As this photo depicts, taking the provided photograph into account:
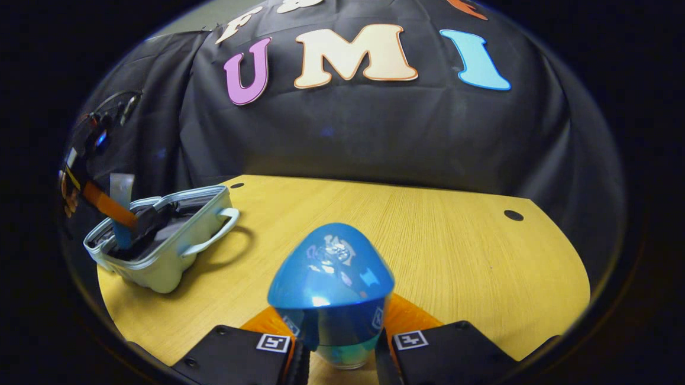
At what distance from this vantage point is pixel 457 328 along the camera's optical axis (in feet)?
0.180

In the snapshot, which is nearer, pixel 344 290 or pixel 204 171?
pixel 344 290

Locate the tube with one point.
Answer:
(123, 186)

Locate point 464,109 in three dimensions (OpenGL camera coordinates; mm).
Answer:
(322, 259, -384)

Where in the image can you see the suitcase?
[170, 255]

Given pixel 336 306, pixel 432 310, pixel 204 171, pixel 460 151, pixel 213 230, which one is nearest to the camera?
pixel 336 306

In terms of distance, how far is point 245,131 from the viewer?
625 millimetres

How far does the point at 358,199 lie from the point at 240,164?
551mm

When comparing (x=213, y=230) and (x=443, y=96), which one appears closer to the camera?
(x=213, y=230)

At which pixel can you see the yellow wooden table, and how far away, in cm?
[448, 246], 25.6 cm

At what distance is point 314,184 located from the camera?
579mm

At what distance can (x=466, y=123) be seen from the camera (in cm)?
39.8

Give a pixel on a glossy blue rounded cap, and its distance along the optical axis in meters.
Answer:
(330, 275), 0.067 meters

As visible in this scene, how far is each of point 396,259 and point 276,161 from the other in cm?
56.2

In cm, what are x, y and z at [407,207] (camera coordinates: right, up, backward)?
(14.4, -3.7, -40.1)

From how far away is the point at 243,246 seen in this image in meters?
0.284

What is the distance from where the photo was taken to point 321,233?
9.1 centimetres

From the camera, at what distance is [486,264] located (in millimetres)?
198

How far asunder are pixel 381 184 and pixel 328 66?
0.444m

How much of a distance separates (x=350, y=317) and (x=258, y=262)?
23.6cm

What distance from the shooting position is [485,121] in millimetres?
373
